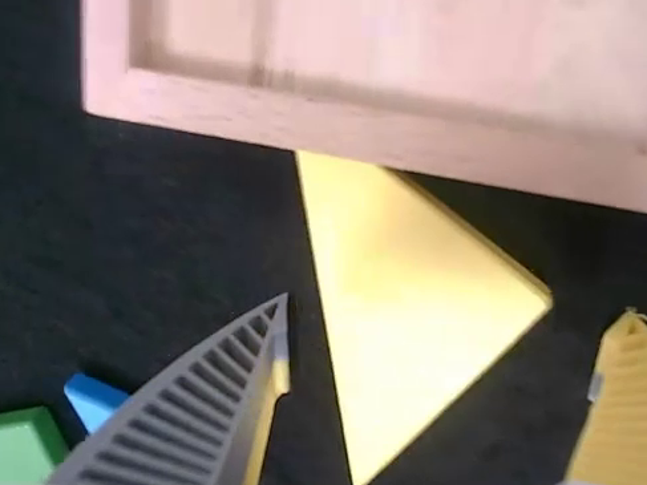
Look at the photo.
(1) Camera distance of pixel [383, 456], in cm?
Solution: 14.9 centimetres.
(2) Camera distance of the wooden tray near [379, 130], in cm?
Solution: 12.3 centimetres.
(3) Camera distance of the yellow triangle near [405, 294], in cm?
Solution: 13.4 centimetres.
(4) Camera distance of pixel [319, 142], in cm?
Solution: 12.4 centimetres.
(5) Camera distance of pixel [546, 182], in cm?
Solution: 11.8 centimetres.
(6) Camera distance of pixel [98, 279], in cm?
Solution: 15.8 centimetres.
